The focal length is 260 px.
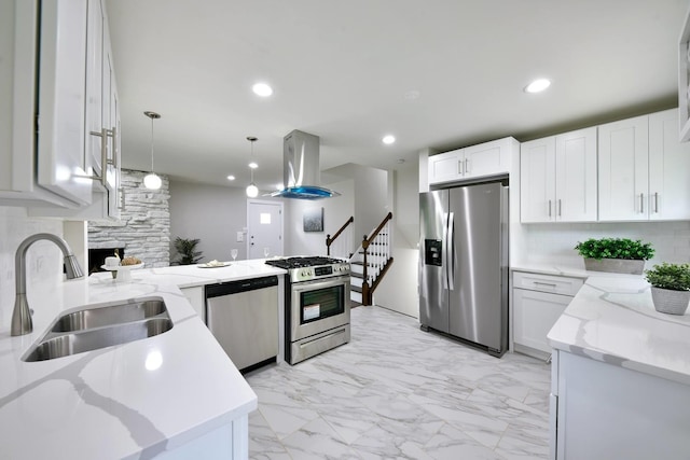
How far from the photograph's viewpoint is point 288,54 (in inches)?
62.4

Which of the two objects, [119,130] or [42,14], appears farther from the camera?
[119,130]

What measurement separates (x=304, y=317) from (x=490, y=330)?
6.24 feet

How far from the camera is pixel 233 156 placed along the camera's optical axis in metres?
3.87

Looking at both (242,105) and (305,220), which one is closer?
(242,105)

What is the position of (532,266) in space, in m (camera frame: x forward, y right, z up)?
(2.74, 1.98, -0.39)

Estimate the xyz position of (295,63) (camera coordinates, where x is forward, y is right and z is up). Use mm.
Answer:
(1664, -316, 1077)

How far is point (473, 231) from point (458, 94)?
1.39 meters

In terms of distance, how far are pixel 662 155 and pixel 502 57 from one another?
1.74 metres

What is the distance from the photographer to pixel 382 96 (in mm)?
2068

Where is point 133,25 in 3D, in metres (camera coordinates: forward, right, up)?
(1.36, -1.12, 1.08)

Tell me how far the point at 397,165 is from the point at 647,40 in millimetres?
2917

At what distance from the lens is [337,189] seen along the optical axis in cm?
599

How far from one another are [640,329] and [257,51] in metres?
2.34

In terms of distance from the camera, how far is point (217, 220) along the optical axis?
634cm

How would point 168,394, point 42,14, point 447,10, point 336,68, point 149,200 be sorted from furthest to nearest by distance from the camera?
point 149,200
point 336,68
point 447,10
point 168,394
point 42,14

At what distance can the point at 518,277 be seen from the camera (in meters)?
2.67

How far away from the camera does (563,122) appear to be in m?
2.57

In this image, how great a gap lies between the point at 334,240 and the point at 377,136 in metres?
3.26

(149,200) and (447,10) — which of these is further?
(149,200)

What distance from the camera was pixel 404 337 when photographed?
3115 millimetres

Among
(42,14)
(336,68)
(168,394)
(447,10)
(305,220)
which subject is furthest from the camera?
(305,220)

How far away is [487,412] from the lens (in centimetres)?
184
